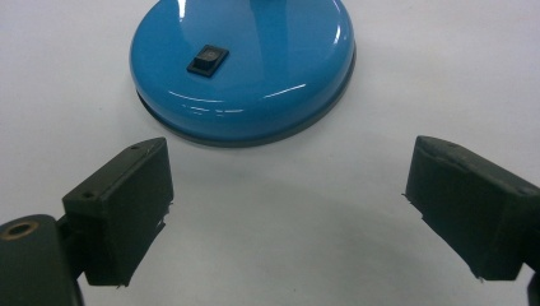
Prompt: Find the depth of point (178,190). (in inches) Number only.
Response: 5.7

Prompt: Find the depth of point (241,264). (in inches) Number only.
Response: 4.9

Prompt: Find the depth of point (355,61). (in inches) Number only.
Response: 7.0

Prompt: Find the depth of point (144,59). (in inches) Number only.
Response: 6.2

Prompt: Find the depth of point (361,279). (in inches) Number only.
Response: 4.6

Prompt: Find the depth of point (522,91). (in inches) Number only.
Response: 6.2

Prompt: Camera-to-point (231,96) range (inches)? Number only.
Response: 5.6

